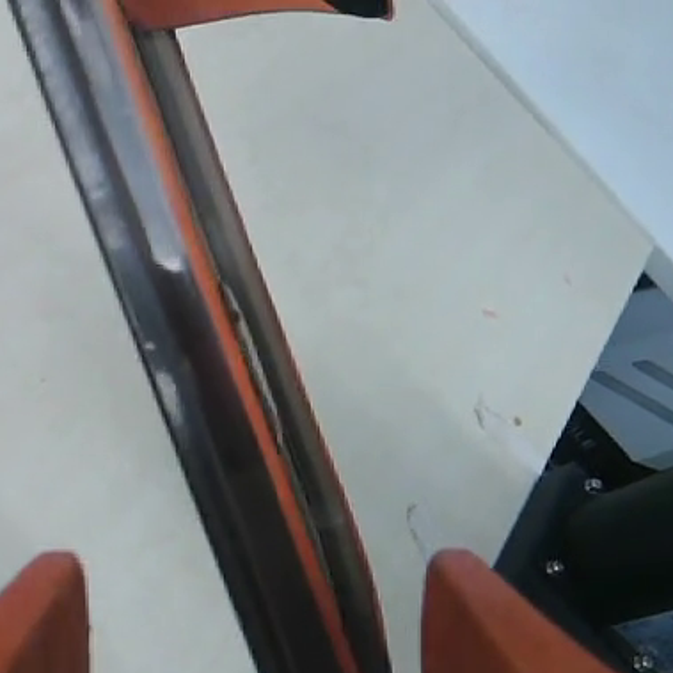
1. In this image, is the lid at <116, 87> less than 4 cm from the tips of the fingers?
no
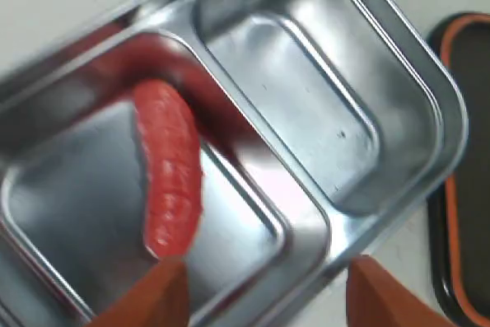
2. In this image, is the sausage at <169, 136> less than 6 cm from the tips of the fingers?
no
